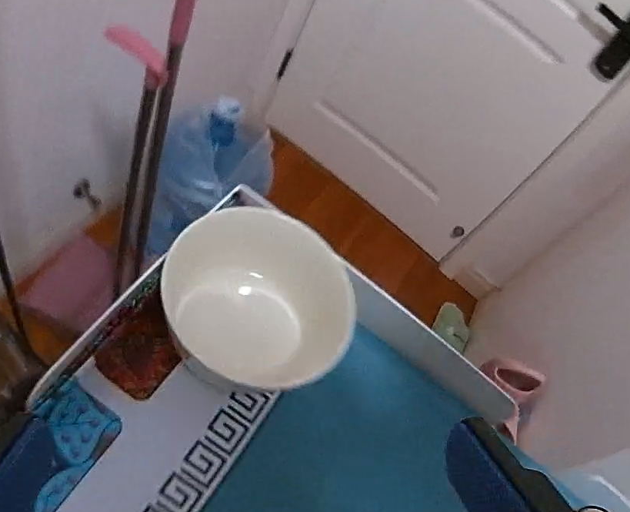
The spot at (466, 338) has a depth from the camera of 1199 millimetres.
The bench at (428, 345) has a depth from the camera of 287 millimetres.
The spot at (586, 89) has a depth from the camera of 770 millimetres.
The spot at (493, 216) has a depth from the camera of 1087 millimetres.
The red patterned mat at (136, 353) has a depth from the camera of 232 millimetres.
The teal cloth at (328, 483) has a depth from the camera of 239 millimetres.
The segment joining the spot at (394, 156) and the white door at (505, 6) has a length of 461 millimetres.
